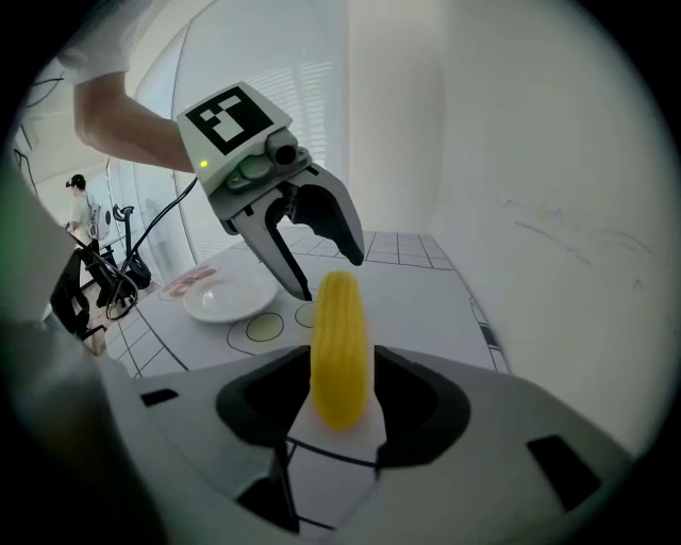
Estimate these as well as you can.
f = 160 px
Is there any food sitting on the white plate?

No, the white plate looks empty.

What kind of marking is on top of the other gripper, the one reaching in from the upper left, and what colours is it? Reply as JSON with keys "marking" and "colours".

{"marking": "square fiducial-style marker with a blocky pattern", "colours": ["black", "white"]}

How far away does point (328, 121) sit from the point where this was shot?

39.8 cm or so.

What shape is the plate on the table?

The plate is round.

